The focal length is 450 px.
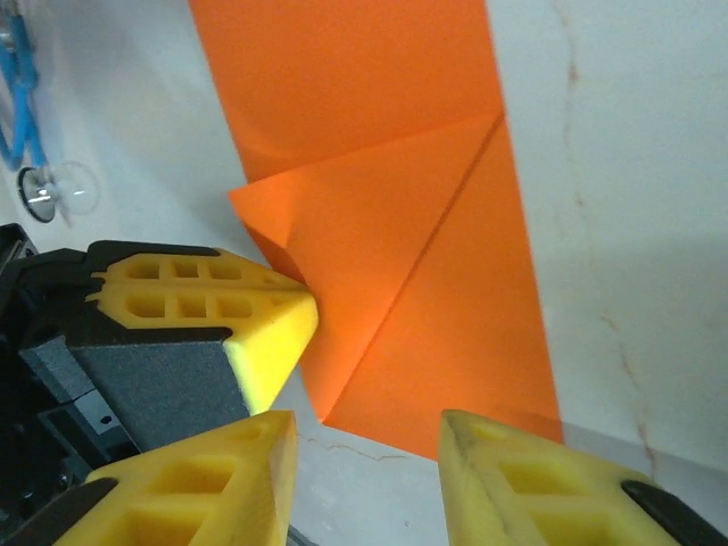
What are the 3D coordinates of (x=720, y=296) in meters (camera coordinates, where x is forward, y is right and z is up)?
(0.075, 0.061, -0.004)

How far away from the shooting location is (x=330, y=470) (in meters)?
0.19

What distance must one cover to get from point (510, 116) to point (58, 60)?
0.30m

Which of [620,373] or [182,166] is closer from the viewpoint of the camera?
[620,373]

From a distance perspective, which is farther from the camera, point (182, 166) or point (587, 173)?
point (182, 166)

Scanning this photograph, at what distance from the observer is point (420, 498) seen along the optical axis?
0.15 m

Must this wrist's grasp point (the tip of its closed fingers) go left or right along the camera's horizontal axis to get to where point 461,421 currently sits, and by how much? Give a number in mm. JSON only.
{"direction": "right", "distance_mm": 17}

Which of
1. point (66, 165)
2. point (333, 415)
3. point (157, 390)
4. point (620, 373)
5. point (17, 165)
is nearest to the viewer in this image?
point (620, 373)

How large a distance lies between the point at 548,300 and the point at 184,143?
6.33 inches

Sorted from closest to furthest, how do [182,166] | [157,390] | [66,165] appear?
[157,390], [182,166], [66,165]

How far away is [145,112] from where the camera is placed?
207mm

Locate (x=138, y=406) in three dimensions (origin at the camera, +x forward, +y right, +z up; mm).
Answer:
(117, -59, -35)

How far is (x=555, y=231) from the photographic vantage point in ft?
0.30

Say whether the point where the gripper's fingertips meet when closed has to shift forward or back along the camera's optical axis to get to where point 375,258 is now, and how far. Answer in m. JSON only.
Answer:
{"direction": "forward", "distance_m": 0.036}

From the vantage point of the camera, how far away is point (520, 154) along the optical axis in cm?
9.1

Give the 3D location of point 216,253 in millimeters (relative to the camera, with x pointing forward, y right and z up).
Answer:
(155, -50, 7)

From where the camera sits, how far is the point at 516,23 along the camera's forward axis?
8.3 cm

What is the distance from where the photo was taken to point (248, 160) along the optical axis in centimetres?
16.0

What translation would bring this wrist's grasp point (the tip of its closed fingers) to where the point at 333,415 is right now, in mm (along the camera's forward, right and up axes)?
(80, -12, -22)

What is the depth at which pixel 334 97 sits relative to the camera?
121 mm

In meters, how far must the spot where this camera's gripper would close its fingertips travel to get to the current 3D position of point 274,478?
0.03

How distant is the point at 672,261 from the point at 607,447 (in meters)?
0.04

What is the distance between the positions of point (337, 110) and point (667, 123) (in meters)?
0.08

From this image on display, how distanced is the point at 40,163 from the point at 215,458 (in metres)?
0.39

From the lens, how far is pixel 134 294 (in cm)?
12.6

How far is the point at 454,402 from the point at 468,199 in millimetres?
58
